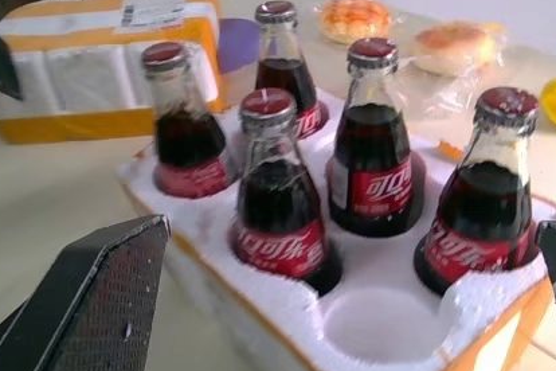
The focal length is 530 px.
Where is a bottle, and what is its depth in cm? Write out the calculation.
Pixel: (482, 225)
Opposite edges: (466, 270), (537, 100)
Span in pixels = sqrt((537 - 466)^2 + (270 - 100)^2) = 184 px
True span: about 9.0 cm
Depth = focal length * true span / span in pixels = 530 * 9.0 / 184 = 25.9 cm
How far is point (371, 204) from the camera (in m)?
0.323
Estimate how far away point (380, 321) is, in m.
0.278
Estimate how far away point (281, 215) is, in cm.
27.7
